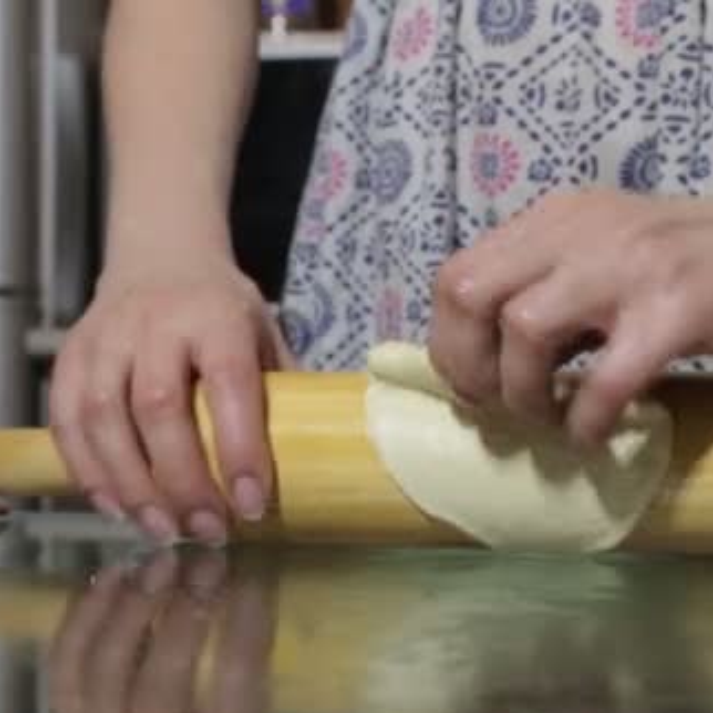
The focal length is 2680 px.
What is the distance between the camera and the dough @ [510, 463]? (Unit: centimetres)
85.9cm
